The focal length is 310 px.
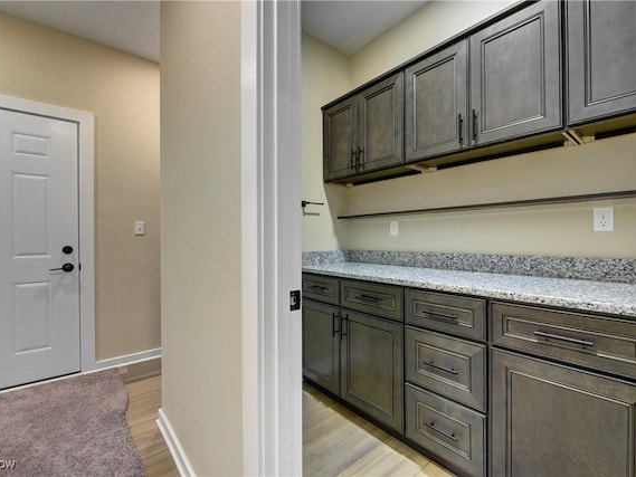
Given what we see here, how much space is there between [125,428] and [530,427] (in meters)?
1.97

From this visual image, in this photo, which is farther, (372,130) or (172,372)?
(372,130)

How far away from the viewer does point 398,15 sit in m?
2.33

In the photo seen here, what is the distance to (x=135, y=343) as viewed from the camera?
2.68 meters

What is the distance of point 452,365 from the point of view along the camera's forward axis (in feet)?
4.60

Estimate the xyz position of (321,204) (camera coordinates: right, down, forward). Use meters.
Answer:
(0.02, -0.29, 2.65)

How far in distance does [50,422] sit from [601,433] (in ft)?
8.51

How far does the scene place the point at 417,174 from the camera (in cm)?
228

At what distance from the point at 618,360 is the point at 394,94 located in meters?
1.76

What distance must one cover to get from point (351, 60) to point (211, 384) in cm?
282

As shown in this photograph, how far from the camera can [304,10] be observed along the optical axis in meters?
2.27

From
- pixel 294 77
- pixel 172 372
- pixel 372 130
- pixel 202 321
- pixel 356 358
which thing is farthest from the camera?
pixel 372 130

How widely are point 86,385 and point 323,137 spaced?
2.62 metres

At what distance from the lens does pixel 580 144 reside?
1572mm

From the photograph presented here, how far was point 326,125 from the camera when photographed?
2618 mm

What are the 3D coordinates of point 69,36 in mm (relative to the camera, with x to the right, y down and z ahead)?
(-1938, -1578, 2382)

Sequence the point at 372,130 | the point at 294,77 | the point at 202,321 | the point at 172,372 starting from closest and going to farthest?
1. the point at 294,77
2. the point at 202,321
3. the point at 172,372
4. the point at 372,130

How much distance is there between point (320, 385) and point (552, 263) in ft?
5.20

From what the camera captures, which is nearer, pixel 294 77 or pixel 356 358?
pixel 294 77

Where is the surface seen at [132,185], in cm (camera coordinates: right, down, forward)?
(-162, -46, 268)

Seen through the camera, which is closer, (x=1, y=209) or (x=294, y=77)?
(x=294, y=77)

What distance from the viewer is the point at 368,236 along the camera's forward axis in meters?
2.66

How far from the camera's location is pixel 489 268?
187 centimetres
